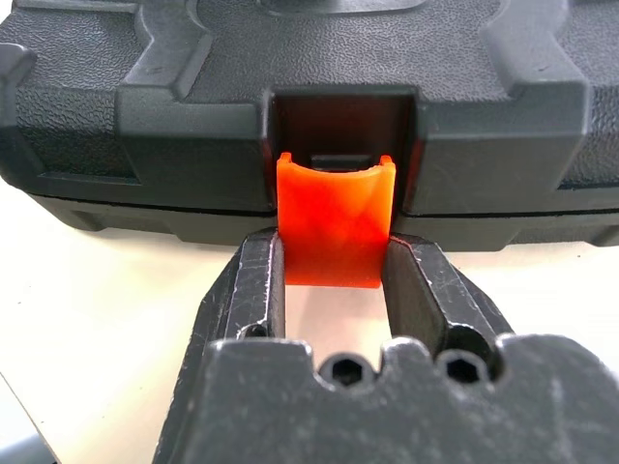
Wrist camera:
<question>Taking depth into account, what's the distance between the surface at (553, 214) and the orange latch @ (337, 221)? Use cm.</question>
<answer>About 6.8 cm.</answer>
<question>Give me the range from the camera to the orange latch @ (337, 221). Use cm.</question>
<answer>It's 9.5 cm away.</answer>
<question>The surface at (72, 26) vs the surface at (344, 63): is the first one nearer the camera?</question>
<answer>no</answer>
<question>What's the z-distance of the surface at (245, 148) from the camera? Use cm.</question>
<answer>Approximately 9.6 cm.</answer>
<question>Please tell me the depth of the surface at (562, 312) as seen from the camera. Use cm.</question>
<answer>That's 12.1 cm.</answer>
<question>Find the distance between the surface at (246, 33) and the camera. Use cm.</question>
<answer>It's about 11.0 cm away.</answer>
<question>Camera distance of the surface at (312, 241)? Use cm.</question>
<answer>Roughly 9.8 cm.</answer>
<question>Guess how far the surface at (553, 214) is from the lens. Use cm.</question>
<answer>Roughly 11.4 cm from the viewpoint.</answer>
